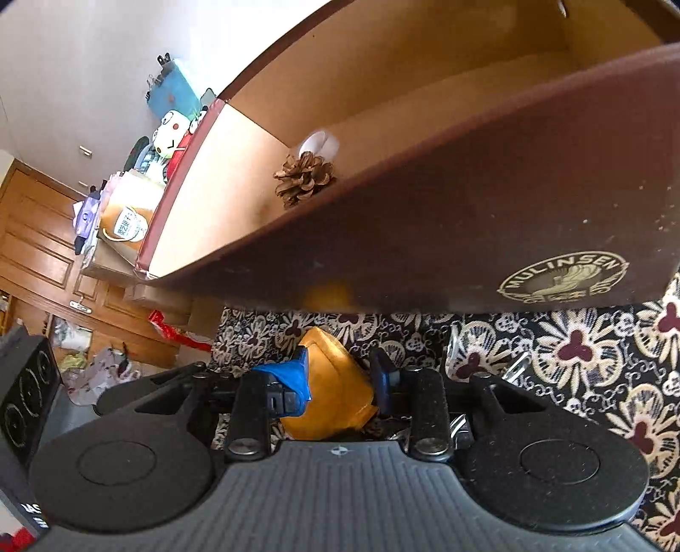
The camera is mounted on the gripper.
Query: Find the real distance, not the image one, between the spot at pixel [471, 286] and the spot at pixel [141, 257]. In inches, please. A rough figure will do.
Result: 10 in.
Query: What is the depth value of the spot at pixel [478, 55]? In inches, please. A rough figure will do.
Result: 7 in.
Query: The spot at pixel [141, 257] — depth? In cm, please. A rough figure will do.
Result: 24 cm.
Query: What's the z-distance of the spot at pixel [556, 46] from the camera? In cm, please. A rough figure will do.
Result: 14 cm.
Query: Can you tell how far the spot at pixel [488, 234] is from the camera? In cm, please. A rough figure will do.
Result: 7 cm.
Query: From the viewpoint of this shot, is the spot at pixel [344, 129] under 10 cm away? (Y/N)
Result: N.
